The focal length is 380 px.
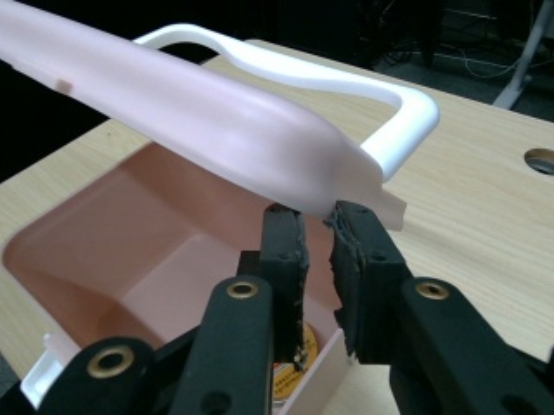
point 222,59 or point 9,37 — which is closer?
point 9,37

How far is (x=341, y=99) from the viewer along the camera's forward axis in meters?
0.56

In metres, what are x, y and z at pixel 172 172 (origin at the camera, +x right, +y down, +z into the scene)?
(-0.093, -0.032, 0.335)

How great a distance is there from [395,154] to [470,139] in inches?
15.03

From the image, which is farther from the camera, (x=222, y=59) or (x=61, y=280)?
(x=222, y=59)

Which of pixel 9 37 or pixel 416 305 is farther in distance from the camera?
pixel 9 37

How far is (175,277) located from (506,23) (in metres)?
2.12

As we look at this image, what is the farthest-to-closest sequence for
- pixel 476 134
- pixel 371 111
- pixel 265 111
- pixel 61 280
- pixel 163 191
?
pixel 371 111 → pixel 476 134 → pixel 163 191 → pixel 61 280 → pixel 265 111

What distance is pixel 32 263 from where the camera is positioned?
0.27 meters

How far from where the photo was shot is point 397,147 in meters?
0.16

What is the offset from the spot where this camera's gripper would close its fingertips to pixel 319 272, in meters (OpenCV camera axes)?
(0.023, 0.045, 0.188)

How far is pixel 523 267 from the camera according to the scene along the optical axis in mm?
348

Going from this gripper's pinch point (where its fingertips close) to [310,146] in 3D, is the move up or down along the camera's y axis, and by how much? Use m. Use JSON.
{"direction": "up", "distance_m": 0.021}

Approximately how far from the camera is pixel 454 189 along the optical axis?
0.42 m

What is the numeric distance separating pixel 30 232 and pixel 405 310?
27.7 cm

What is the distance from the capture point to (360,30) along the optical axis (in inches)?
74.59

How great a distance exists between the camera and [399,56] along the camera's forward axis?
6.297ft

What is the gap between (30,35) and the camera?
15.7 cm

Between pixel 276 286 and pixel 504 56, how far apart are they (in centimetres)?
220.1

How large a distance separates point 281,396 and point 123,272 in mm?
181

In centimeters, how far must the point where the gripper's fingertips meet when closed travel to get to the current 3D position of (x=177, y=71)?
6.7

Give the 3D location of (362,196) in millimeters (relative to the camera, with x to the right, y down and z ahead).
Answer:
(29, -4, 127)

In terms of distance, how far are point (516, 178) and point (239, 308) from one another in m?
0.46

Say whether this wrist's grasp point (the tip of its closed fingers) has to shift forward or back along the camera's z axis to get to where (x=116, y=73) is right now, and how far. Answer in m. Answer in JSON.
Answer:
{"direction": "forward", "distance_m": 0.022}

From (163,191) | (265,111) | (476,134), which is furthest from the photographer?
(476,134)

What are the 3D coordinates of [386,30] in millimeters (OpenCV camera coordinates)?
(579, -934, 1959)

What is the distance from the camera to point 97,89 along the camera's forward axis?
0.14m
